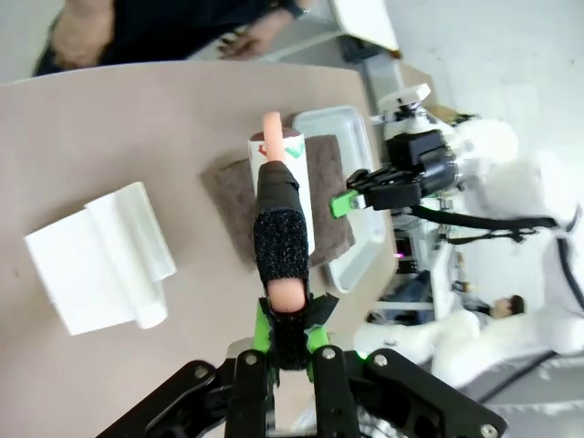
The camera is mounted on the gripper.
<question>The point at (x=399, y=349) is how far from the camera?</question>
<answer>Roughly 0.877 m from the viewpoint.</answer>
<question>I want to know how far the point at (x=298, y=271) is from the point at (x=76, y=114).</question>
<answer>Around 0.300 m.</answer>
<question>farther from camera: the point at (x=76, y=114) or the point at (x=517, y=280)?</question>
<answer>the point at (x=517, y=280)</answer>
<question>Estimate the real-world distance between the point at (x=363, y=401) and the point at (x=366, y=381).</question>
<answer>Looks like 0.009 m.</answer>
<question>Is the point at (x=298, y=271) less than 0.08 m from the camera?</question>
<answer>no</answer>
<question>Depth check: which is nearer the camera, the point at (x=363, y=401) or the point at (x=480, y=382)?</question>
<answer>the point at (x=363, y=401)</answer>
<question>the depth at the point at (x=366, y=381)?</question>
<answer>0.104 m, roughly.</answer>
